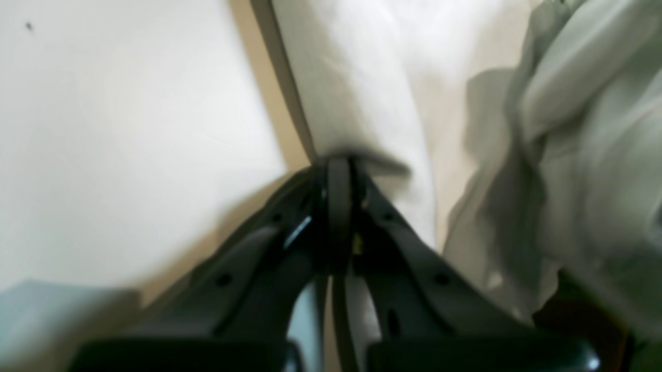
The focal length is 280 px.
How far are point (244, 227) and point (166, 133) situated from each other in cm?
4.1

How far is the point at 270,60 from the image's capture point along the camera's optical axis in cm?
11.2

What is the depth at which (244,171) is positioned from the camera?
0.349 ft

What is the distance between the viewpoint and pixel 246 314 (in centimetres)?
6.0

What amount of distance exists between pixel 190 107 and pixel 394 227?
3.06 inches

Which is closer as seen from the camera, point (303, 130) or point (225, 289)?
point (225, 289)

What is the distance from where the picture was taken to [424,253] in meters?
0.072

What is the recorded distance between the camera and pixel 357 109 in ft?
0.360

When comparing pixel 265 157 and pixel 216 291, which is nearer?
pixel 216 291

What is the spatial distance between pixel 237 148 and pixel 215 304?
62mm

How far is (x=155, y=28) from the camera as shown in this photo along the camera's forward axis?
0.089 m

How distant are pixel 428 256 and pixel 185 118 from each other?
0.287 feet

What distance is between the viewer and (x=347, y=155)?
0.387 feet

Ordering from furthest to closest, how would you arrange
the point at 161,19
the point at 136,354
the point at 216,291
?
the point at 161,19 > the point at 216,291 > the point at 136,354

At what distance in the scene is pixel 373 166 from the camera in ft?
0.395

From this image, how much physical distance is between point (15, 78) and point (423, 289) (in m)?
0.113

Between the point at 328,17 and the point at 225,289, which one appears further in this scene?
the point at 328,17

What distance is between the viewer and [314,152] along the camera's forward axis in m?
0.123

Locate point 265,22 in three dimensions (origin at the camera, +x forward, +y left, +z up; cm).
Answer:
(11.0, 2.8, 6.6)

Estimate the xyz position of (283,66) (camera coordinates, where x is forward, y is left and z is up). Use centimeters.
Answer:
(11.4, 2.2, 5.0)

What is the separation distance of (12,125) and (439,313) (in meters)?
0.111

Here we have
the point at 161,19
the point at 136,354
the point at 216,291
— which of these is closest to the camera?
the point at 136,354

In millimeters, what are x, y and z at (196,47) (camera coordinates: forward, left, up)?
(96, 48, 49)
